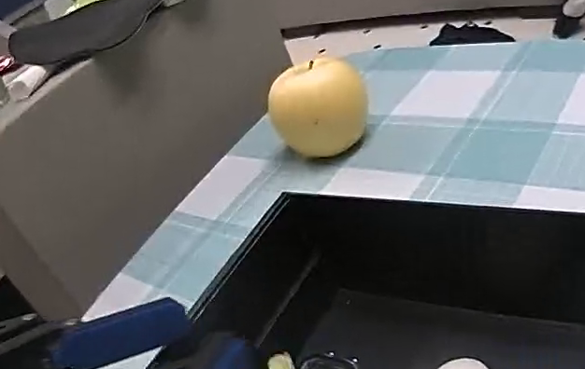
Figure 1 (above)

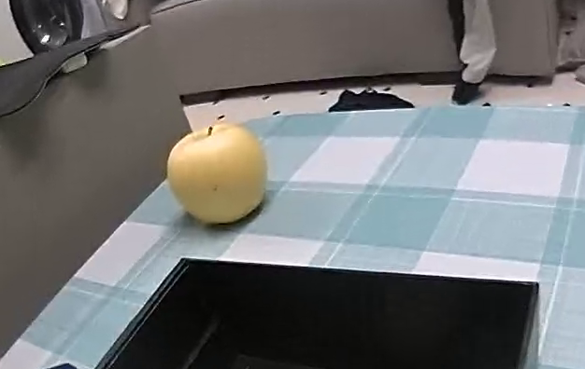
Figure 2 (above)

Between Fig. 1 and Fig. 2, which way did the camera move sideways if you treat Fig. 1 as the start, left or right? Right.
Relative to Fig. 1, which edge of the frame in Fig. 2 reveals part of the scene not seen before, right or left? Right.
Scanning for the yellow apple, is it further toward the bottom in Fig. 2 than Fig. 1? Yes.
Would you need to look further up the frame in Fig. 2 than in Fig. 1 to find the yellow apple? No.
